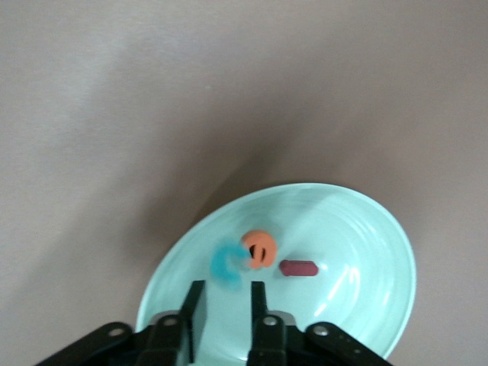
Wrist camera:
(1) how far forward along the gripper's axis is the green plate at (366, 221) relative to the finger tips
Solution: Approximately 3.8 cm.
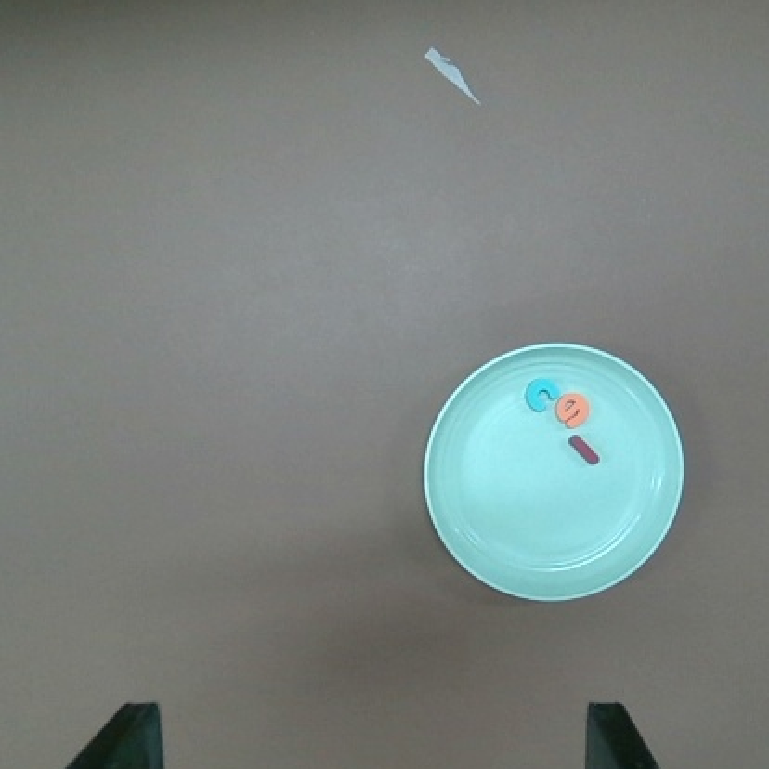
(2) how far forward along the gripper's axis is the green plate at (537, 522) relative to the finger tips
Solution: Approximately 40.0 cm.
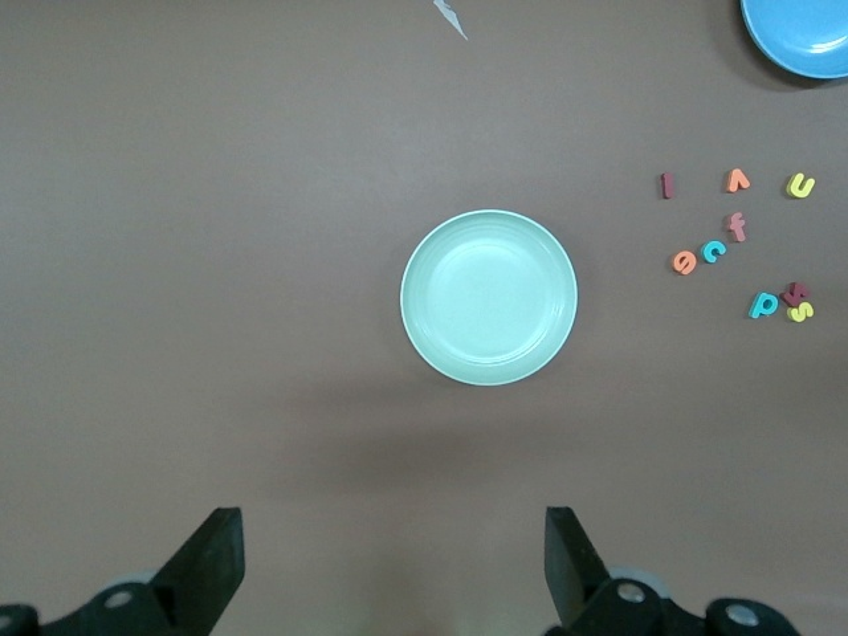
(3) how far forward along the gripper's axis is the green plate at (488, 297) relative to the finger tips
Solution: Approximately 43.2 cm.
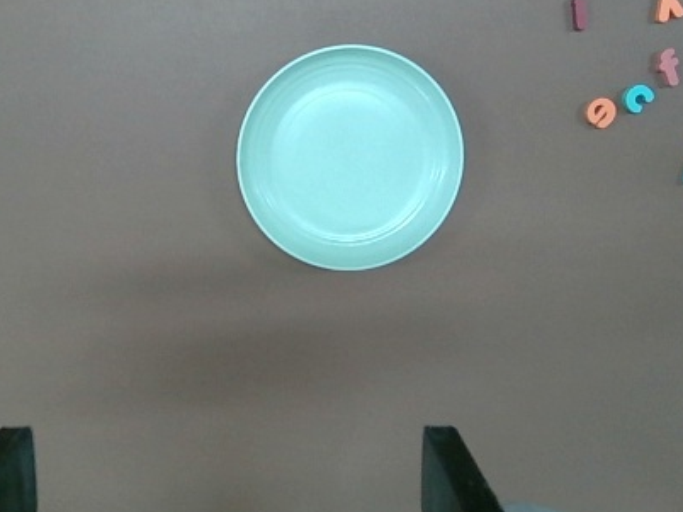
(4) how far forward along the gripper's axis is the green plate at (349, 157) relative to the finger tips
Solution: Approximately 43.2 cm.
